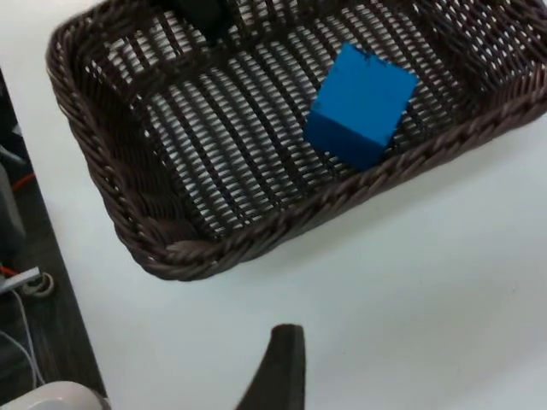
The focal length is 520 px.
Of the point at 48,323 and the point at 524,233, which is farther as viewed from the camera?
the point at 48,323

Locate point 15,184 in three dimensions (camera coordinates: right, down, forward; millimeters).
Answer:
(-685, -96, 1403)

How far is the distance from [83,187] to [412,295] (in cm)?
32.7

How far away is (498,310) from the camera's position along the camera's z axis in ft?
1.465

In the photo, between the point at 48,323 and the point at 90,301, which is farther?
the point at 48,323

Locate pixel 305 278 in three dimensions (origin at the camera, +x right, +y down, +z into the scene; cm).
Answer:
(2.9, 5.3, 46.4)

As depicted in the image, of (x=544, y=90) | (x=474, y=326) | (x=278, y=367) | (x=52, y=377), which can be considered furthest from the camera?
(x=52, y=377)

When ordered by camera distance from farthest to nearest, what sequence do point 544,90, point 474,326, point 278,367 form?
point 474,326
point 544,90
point 278,367

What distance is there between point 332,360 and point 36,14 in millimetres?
515

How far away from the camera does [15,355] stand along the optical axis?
47.73 inches

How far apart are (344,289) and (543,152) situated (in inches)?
9.47

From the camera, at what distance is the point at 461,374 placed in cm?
42.5

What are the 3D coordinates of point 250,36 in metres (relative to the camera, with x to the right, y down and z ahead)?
(-0.019, -0.158, 0.449)

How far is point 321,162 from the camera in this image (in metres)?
0.409

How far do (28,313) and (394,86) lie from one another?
46.34 inches

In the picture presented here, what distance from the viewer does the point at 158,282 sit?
468 mm

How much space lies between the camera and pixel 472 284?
456 millimetres

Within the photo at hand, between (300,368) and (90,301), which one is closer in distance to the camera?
(300,368)

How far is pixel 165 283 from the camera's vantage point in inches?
18.41

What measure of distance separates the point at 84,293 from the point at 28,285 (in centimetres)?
92.0

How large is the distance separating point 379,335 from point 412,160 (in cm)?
19.6

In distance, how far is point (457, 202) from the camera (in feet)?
1.608

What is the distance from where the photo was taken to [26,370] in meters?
1.196
